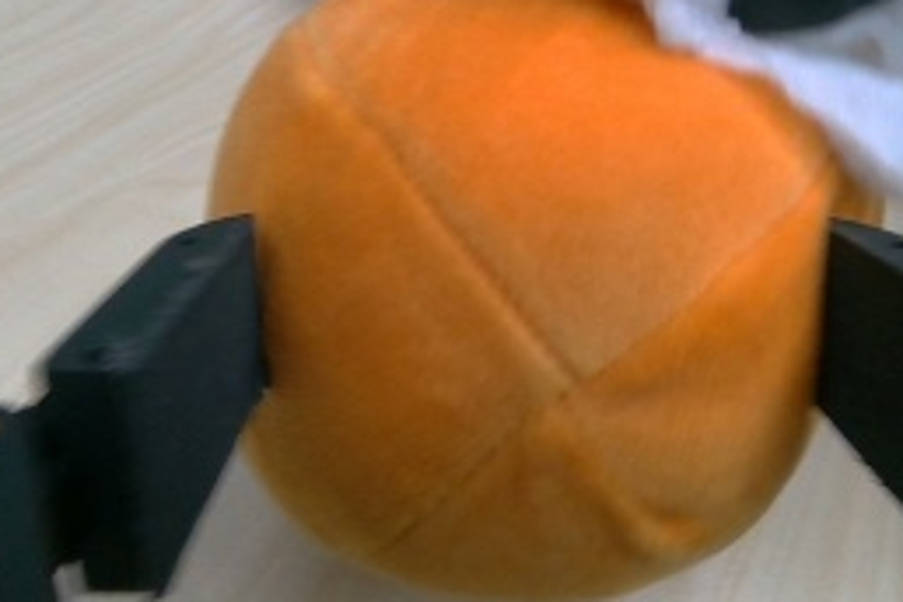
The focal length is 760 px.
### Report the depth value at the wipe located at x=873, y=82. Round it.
Roughly 10cm.

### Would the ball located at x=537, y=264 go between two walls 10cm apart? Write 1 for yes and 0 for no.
1

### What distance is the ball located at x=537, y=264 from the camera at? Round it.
Roughly 8cm.

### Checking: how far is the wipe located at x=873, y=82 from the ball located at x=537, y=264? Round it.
Roughly 5cm.

